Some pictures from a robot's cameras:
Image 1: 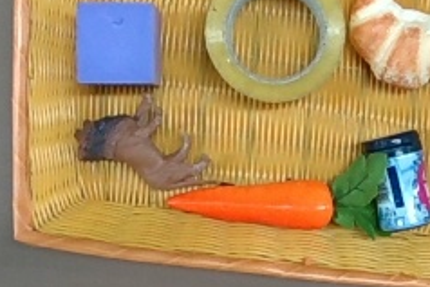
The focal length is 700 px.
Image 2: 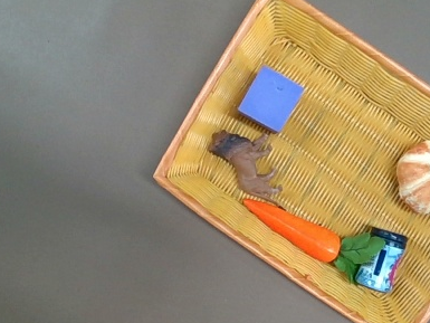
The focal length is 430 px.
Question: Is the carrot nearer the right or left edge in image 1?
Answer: right

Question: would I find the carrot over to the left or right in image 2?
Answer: right

